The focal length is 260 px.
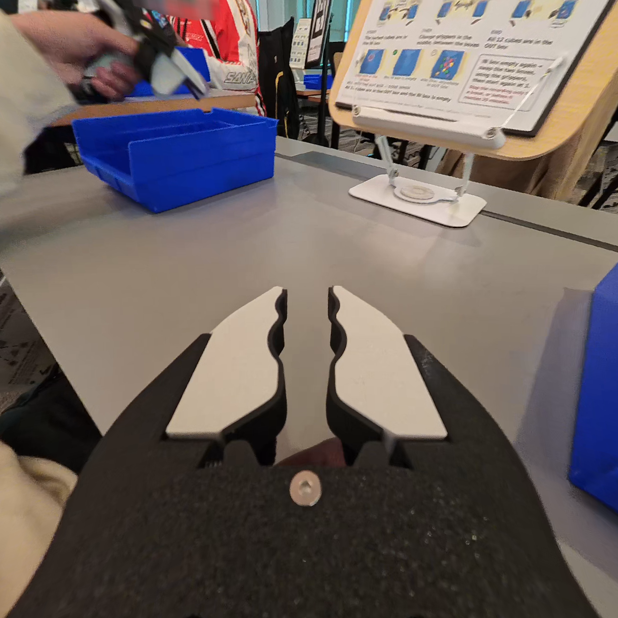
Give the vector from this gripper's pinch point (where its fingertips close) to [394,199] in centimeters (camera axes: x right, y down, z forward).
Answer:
(16.2, -19.6, 34.5)

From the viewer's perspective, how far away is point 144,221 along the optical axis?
401 mm

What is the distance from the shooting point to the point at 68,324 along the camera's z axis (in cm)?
24.7

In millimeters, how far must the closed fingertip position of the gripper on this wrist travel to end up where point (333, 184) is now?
478

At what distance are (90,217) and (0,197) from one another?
199 mm

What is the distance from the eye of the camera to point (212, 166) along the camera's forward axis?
1.455 ft

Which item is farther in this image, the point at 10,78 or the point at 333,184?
the point at 333,184

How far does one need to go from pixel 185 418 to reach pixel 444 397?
6.9 cm

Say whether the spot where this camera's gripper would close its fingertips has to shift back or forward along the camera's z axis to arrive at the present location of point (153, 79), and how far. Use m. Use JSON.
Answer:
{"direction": "forward", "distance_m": 0.222}

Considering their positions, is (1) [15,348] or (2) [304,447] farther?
(1) [15,348]

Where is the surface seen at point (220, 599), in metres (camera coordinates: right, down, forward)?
(-0.013, 0.042, 0.037)

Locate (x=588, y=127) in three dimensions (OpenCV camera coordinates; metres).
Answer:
(1.191, -0.773, 1.106)

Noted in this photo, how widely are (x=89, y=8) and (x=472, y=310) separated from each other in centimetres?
62.6

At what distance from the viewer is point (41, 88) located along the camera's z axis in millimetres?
318

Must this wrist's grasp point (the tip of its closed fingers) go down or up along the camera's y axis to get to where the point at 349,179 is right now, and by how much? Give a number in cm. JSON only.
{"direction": "up", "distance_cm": 27.7}

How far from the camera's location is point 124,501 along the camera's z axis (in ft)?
0.17

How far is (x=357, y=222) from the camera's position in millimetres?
423

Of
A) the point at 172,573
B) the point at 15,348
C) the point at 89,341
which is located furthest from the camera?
the point at 15,348

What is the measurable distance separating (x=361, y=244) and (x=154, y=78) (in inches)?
14.74

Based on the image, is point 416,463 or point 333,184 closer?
point 416,463

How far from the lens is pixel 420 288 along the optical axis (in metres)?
0.30

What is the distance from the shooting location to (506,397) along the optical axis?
20.6 centimetres

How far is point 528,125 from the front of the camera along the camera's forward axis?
30.3cm

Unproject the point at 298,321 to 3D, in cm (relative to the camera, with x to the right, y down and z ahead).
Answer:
(-1.0, 1.3, 25.9)

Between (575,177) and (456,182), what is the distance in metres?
1.22

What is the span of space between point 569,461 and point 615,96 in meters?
1.68

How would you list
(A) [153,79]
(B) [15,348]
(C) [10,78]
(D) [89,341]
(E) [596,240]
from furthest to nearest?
(B) [15,348]
(E) [596,240]
(A) [153,79]
(C) [10,78]
(D) [89,341]
